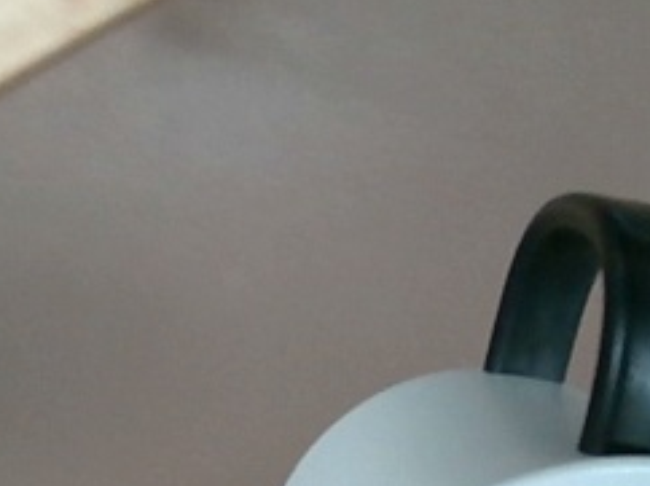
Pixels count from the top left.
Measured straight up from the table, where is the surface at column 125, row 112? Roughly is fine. 0 cm
